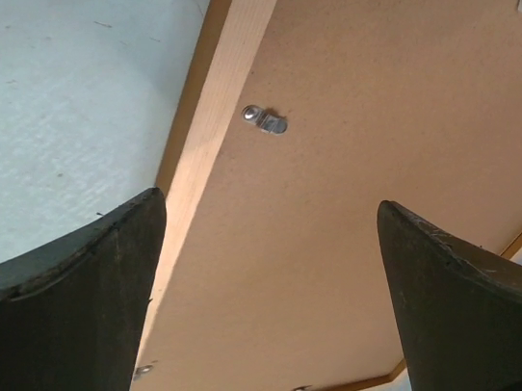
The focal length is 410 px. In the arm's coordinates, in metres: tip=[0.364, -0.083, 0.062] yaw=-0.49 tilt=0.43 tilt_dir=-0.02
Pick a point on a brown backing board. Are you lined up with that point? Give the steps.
Brown backing board: pixel (403, 121)
Where the gripper would land: (232, 143)
Gap right in the image ≈ 0.091 m
Gap up in the image ≈ -0.013 m (as if seen from straight overhead; perspective puts the point's pixel above the landing spot)
Image right, in the arm's axes = (cos(yaw), sin(yaw)) = (cos(-0.49), sin(-0.49)) = (0.882, -0.471)
Image up, in the arm's axes = (-sin(yaw), cos(yaw)) = (0.471, 0.882)
Move = gap right × image right + gap up × image up = 0.091 × (0.882, -0.471) + (-0.013) × (0.471, 0.882) = (0.074, -0.054) m
New position = tip + move = (0.364, -0.083) + (0.074, -0.054) = (0.438, -0.137) m
Distance to move = √(0.074² + (-0.054)²) = 0.092 m
Lined up (within 0.02 m)? 0.092 ≥ 0.02, so no
